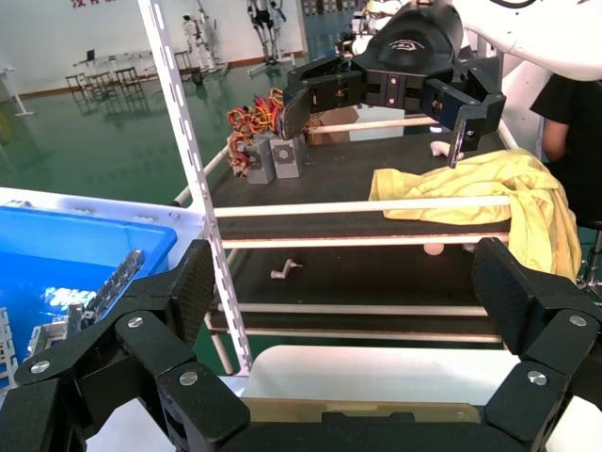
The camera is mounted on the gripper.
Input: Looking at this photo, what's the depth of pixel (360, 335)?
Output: Its depth is about 1355 mm.
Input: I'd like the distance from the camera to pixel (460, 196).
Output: Around 1101 mm.
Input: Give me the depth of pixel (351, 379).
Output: 743 mm, roughly.
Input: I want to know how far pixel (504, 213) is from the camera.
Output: Somewhere near 1057 mm.
